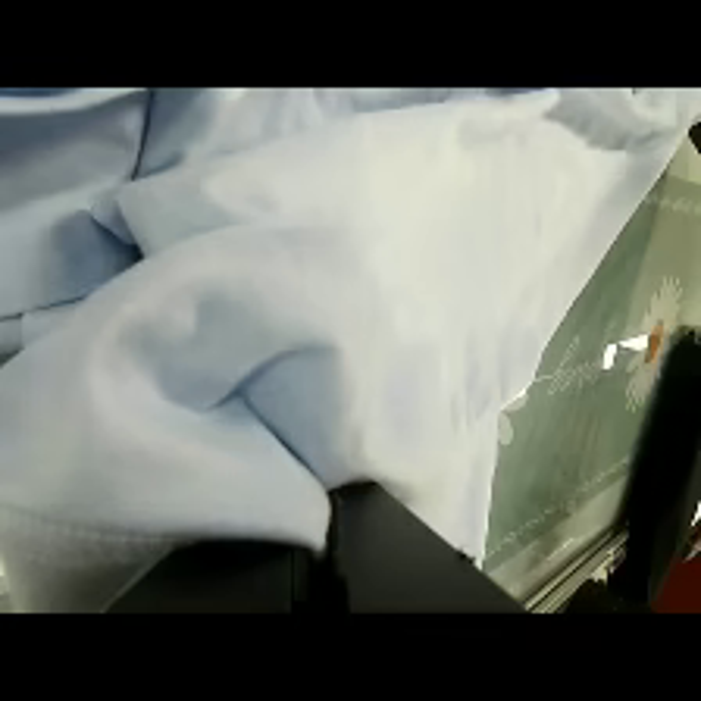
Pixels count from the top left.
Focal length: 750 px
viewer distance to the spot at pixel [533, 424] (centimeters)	47
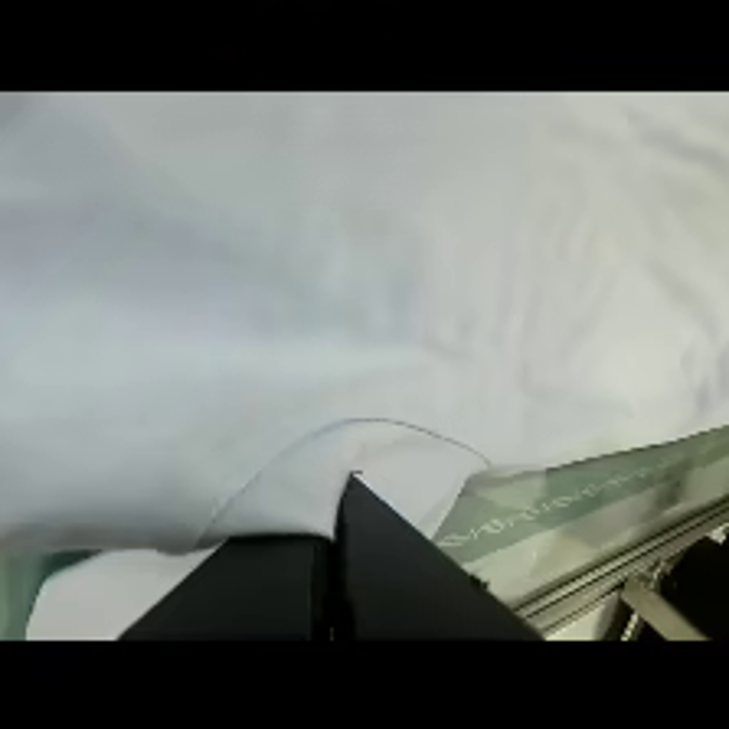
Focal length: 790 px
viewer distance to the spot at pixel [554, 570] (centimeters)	49
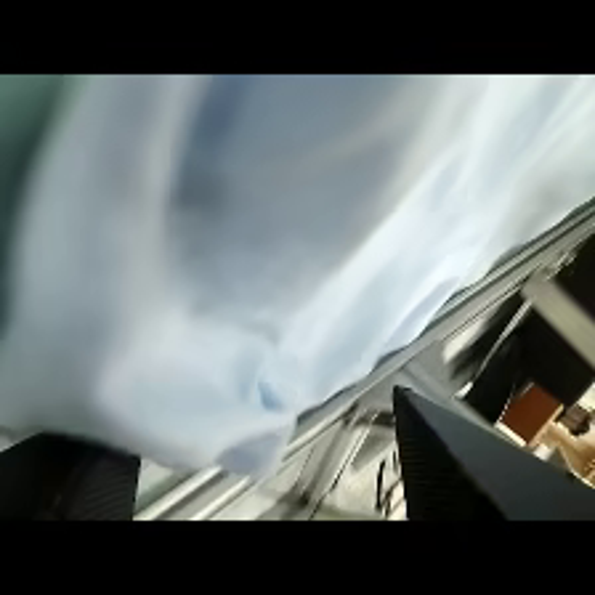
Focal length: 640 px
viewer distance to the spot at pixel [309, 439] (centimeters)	31
